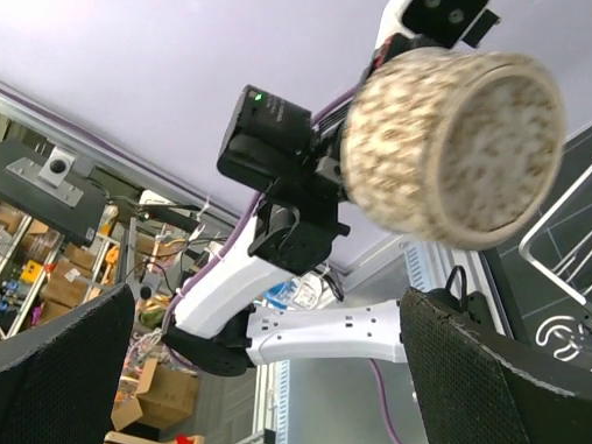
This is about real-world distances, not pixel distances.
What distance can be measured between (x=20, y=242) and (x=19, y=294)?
0.467 m

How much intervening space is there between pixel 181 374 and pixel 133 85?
294.1 cm

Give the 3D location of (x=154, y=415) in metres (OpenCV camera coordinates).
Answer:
(-1.014, 1.385, 3.154)

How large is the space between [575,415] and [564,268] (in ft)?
1.937

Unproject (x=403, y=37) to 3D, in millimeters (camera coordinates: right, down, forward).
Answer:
(62, -107, 271)

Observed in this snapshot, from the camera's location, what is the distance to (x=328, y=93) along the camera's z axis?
68.1cm

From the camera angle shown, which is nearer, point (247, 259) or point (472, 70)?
point (472, 70)

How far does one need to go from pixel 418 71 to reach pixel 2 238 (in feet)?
14.609

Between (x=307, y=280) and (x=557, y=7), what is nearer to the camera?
(x=557, y=7)

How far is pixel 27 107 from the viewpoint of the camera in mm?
690

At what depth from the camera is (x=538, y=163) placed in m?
0.160

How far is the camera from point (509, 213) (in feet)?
0.525

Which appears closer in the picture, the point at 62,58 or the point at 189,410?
the point at 62,58

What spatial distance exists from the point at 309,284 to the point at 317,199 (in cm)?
66.6

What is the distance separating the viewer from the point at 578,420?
0.063 meters

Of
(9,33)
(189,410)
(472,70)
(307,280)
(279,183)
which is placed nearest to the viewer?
(472,70)

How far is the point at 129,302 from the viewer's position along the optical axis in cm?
13.9

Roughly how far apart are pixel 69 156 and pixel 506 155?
29.39 inches

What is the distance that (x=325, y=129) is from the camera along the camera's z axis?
0.332m

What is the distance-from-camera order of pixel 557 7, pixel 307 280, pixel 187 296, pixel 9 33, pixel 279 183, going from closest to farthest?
pixel 279 183 < pixel 187 296 < pixel 557 7 < pixel 9 33 < pixel 307 280

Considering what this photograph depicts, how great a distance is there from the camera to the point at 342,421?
29.78 inches

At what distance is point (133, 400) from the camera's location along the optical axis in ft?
9.951

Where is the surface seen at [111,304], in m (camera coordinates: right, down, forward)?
(-0.052, 0.023, 0.124)
